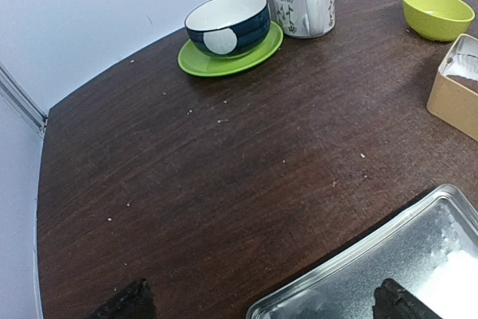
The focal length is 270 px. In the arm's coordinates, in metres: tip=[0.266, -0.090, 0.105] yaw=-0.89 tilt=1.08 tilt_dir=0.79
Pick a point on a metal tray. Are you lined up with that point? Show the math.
Metal tray: pixel (445, 262)
Going straight down, the gripper lands at: (290, 312)
Offset right in the picture: about 0.121 m
Offset up in the picture: about 0.021 m
Picture right, in the arm's axes = (cos(yaw), sin(yaw)) = (cos(-0.89), sin(-0.89)) = (0.629, -0.777)
Picture up, in the arm's axes = (-sin(yaw), cos(yaw)) = (0.777, 0.629)
Move = offset right * picture right + offset up * picture up = 0.121 * (0.629, -0.777) + 0.021 * (0.777, 0.629) = (0.092, -0.081) m
Goal = tip + move = (0.266, -0.090) + (0.092, -0.081) = (0.358, -0.171) m
Distance to move = sqrt(0.092^2 + (-0.081)^2) = 0.123 m
Lined up (within 0.02 m)? 0.123 >= 0.02, so no
